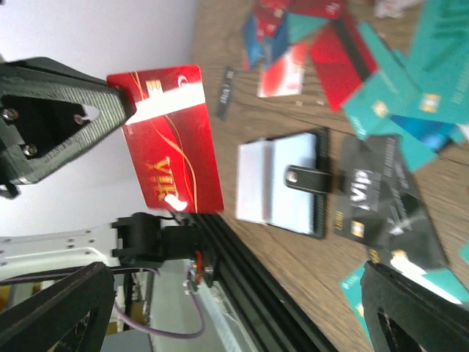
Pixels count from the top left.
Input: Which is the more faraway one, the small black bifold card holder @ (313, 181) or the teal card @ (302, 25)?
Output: the teal card
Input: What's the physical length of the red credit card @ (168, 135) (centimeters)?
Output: 8.2 cm
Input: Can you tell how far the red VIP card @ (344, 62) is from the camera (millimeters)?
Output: 251 mm
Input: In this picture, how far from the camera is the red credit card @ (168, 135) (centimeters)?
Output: 15.2 cm
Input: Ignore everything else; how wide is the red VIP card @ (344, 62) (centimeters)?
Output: 5.3 cm
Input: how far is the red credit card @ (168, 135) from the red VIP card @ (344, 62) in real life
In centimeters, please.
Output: 18.3 cm
